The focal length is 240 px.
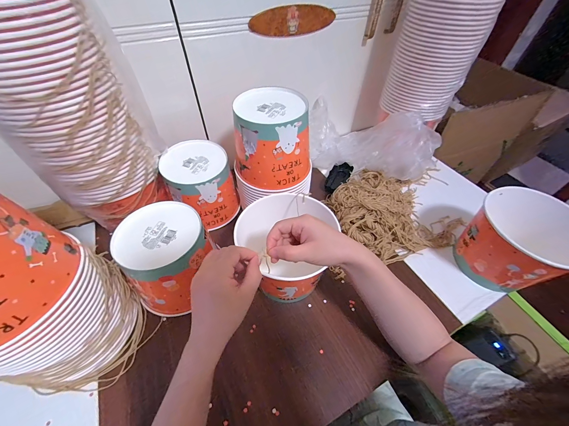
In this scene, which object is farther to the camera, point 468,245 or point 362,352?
point 468,245

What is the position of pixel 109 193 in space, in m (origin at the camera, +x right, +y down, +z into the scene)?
(-0.296, -0.033, 0.406)

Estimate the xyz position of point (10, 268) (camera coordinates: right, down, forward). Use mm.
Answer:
(-266, 54, 234)

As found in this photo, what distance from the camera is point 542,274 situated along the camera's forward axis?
15.18 inches

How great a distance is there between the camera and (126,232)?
381 mm

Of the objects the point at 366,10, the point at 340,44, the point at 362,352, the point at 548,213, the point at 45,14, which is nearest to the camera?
the point at 45,14

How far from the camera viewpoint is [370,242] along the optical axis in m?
0.483

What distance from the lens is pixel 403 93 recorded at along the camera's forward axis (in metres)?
0.607

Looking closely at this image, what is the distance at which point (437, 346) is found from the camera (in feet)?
1.075

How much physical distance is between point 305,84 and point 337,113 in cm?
13.1

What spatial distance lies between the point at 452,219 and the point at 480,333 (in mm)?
283

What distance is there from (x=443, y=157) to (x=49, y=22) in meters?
2.418

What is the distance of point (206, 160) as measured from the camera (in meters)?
0.495

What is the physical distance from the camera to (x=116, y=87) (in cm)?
34.6

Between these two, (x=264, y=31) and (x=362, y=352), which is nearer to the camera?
(x=362, y=352)

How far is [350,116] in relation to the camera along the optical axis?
29.67 inches

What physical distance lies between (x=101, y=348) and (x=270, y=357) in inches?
9.89

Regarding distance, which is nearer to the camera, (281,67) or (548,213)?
(548,213)

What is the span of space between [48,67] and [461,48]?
70.4cm

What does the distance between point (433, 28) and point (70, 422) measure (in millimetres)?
925

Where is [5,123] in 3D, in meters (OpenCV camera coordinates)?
(-0.338, -0.109, 0.292)

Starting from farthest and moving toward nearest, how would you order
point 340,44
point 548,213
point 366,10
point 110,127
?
point 340,44, point 366,10, point 548,213, point 110,127

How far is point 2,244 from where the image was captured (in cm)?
22.8
